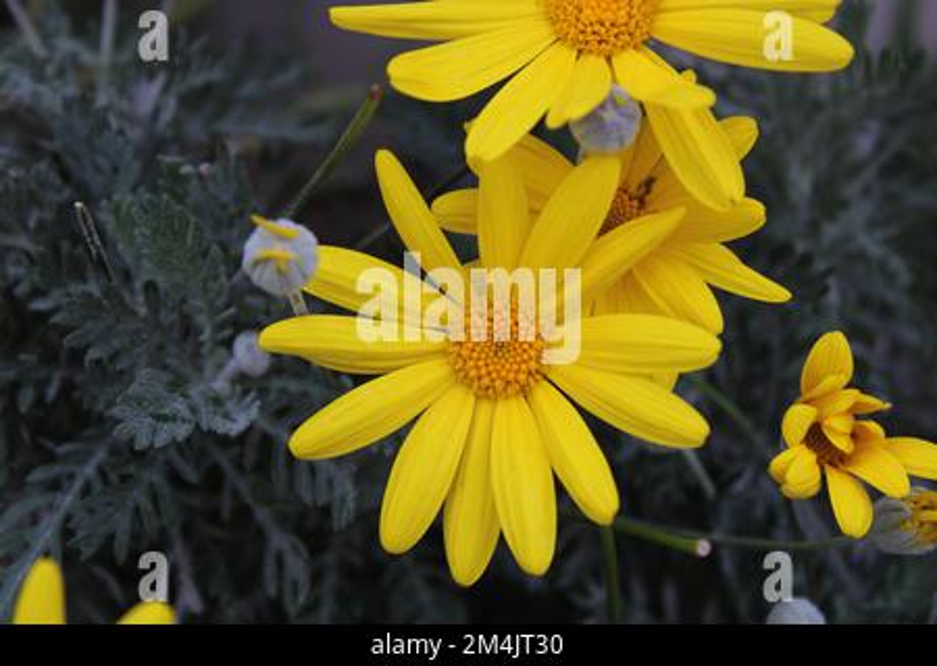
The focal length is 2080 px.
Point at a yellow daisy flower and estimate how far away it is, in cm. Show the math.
Pixel: (494, 377)
Edge pixels: (382, 540), (673, 211)
Apparent span = √((673 − 382)² + (540 − 211)²) = 439 px
True span ≈ 4.8 cm
Depth = focal length × true span / apparent span = 2080 × 4.8 / 439 = 22.7 cm
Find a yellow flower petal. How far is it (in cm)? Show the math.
Pixel: (750, 38)
Edge pixels: (652, 26), (852, 55)
Apparent span = √((852 − 652)² + (55 − 26)²) = 202 px
True span ≈ 2.2 cm
Depth = focal length × true span / apparent span = 2080 × 2.2 / 202 = 22.7 cm
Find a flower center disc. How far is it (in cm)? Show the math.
Pixel: (498, 352)
Edge pixels: (482, 311), (513, 396)
Apparent span = √((513 − 482)² + (396 − 311)²) = 90 px
True span ≈ 1.0 cm
Depth = focal length × true span / apparent span = 2080 × 1.0 / 90 = 23.1 cm
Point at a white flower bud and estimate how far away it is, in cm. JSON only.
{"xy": [280, 257], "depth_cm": 21.4}
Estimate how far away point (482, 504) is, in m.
0.229
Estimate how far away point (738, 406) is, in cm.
29.8
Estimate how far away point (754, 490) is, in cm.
28.9
